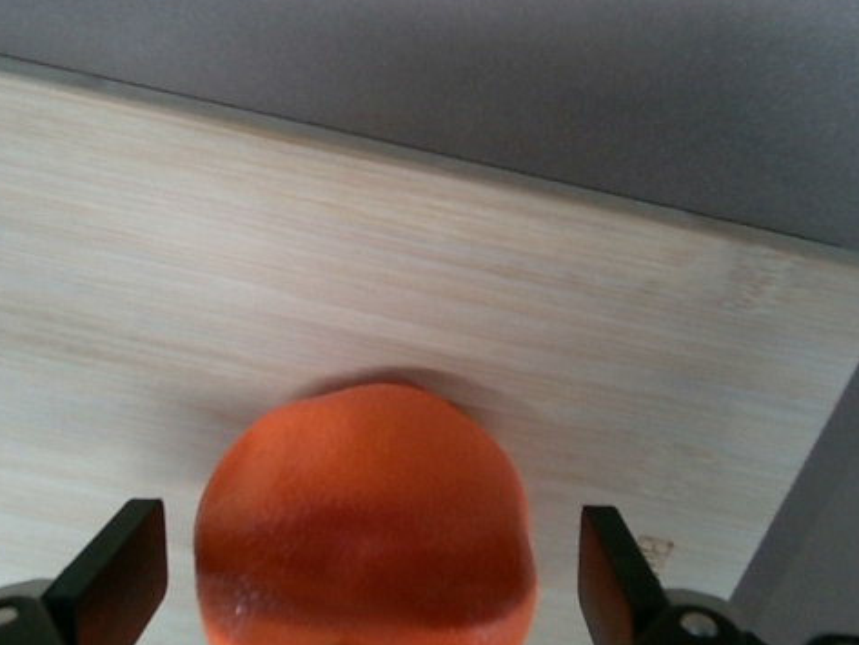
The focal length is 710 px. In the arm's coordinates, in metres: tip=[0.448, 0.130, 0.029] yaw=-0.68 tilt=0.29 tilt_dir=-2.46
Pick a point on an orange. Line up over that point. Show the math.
Orange: at (365, 560)
Where the gripper would land: (373, 543)
Error right in the image ≈ 0.003 m
Error up in the image ≈ 0.023 m (as if seen from straight overhead; perspective puts the point's pixel below the landing spot)
Image right, in the arm's axes = (cos(yaw), sin(yaw)) = (cos(-0.68), sin(-0.68)) = (0.778, -0.629)
Image up, in the arm's axes = (-sin(yaw), cos(yaw)) = (0.629, 0.778)
Move = error right * image right + error up * image up = 0.003 * (0.778, -0.629) + 0.023 * (0.629, 0.778) = (0.017, 0.016) m
New position = tip + move = (0.448, 0.130) + (0.017, 0.016) = (0.465, 0.146) m
Distance to move = sqrt(0.017^2 + 0.016^2) = 0.023 m
Lined up already (within 0.02 m)? 0.023 >= 0.02, so no
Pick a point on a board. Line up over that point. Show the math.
Board: at (91, 273)
Where the gripper would land: (373, 543)
Error right in the image ≈ -0.067 m
Error up in the image ≈ 0.060 m
Image right, in the arm's axes = (cos(yaw), sin(yaw)) = (cos(-0.68), sin(-0.68)) = (0.778, -0.629)
Image up, in the arm's axes = (-sin(yaw), cos(yaw)) = (0.629, 0.778)
Move = error right * image right + error up * image up = -0.067 * (0.778, -0.629) + 0.060 * (0.629, 0.778) = (-0.014, 0.089) m
New position = tip + move = (0.448, 0.130) + (-0.014, 0.089) = (0.434, 0.219) m
Distance to move = sqrt((-0.014)^2 + 0.089^2) = 0.090 m
Lined up already (within 0.02 m)? 0.090 >= 0.02, so no
